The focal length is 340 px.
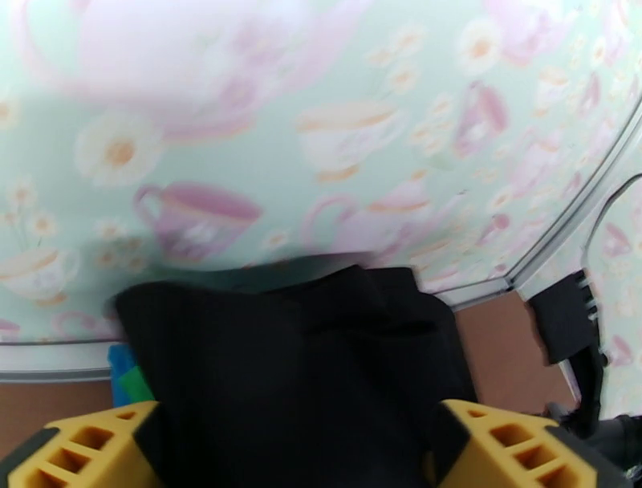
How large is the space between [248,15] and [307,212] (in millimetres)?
116

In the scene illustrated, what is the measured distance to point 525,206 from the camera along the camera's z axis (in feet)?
1.096

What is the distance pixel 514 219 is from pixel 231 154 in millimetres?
347

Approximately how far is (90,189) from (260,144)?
0.260ft

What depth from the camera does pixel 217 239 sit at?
179 mm

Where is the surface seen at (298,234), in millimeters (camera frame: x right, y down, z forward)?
(-5, -10, 204)

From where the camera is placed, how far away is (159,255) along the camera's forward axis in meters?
0.169

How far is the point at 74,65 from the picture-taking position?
80mm

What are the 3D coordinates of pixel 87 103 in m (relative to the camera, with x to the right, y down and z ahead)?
(-0.081, -0.054, 0.094)

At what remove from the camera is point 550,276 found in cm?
47.7

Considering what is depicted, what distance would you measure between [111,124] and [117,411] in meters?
0.101

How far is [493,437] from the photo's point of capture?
6.8cm

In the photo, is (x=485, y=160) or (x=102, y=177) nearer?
(x=102, y=177)

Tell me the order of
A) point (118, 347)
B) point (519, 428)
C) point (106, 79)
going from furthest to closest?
point (118, 347), point (106, 79), point (519, 428)

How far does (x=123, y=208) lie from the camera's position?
0.447ft

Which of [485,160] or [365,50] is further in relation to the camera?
[485,160]

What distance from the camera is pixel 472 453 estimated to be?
66 mm

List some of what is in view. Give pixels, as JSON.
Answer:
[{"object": "black garment", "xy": [297, 361]}]
